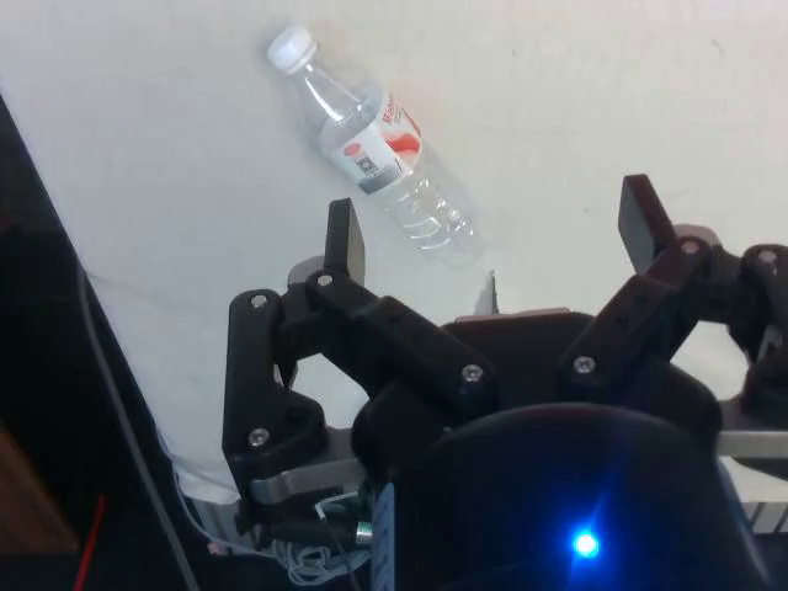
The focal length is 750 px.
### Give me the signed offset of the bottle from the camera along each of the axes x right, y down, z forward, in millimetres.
(-22, -123, 524)

